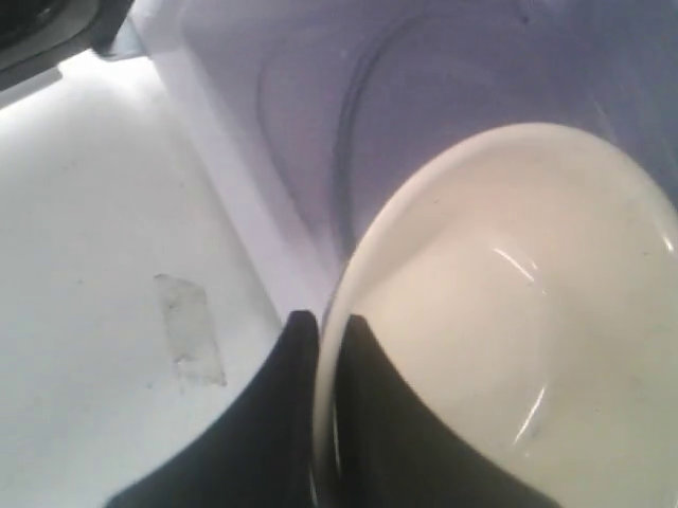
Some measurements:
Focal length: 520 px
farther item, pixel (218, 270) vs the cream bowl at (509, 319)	pixel (218, 270)
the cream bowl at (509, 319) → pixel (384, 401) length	0.095 metres
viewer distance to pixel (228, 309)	0.232 metres
